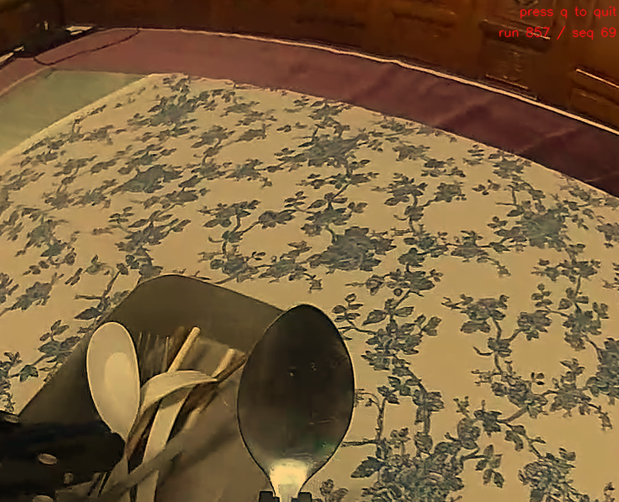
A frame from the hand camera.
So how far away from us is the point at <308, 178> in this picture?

Along the camera's viewing axis, the point at <308, 178> is 0.51 meters out.

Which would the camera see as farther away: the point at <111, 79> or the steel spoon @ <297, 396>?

Checking the point at <111, 79> against the steel spoon @ <297, 396>, the farther from the camera turns out to be the point at <111, 79>.

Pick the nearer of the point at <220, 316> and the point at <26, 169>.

The point at <220, 316> and the point at <26, 169> differ in depth, and the closer of them is the point at <220, 316>.

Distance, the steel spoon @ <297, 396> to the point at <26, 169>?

Measured in 3D, the distance from the steel spoon @ <297, 396> to the point at <26, 169> is 0.57 meters.

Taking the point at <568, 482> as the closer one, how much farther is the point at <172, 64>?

The distance from the camera to the point at <172, 64> minus the distance to the point at <568, 482> comes out to 0.92 meters.

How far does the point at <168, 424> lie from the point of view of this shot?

The point at <168, 424> is at a depth of 0.26 meters.

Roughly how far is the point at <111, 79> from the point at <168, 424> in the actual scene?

Measured point to point, the point at <111, 79> and the point at <168, 424> are 0.70 meters apart.

